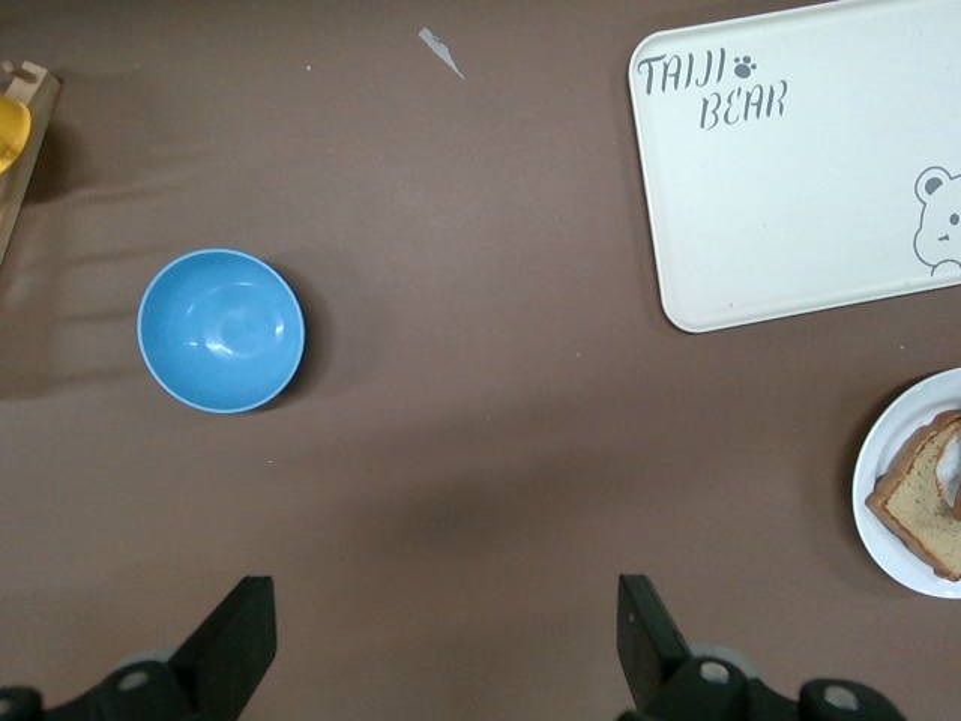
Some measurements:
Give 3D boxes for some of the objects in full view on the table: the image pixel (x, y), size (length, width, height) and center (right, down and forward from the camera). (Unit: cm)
blue bowl: [219, 331]; [13.2, 12.5, 4.6]; [-21.6, -2.4, 50.0] cm

